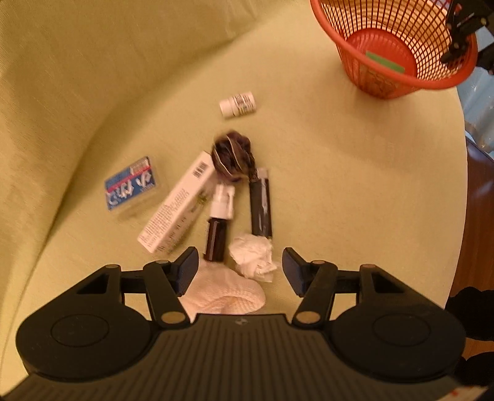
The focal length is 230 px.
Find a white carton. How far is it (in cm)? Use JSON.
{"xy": [182, 205], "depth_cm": 23.9}
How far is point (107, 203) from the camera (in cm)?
26.9
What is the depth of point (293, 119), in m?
0.31
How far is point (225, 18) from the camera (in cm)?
33.8
